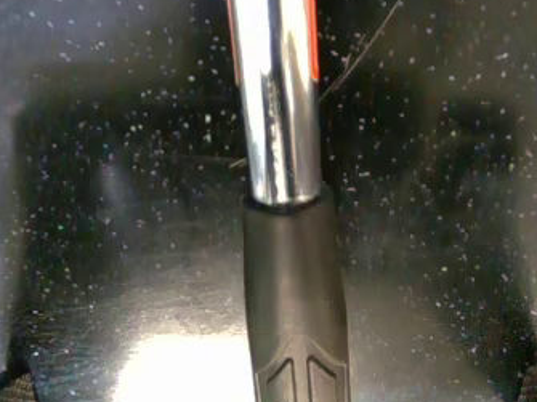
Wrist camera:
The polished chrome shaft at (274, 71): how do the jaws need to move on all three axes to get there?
0.1 centimeters left, 5.9 centimeters up and 0.6 centimeters back to reach the polished chrome shaft at (274, 71).

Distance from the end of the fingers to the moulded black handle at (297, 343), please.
Around 2.4 centimeters to the moulded black handle at (297, 343).

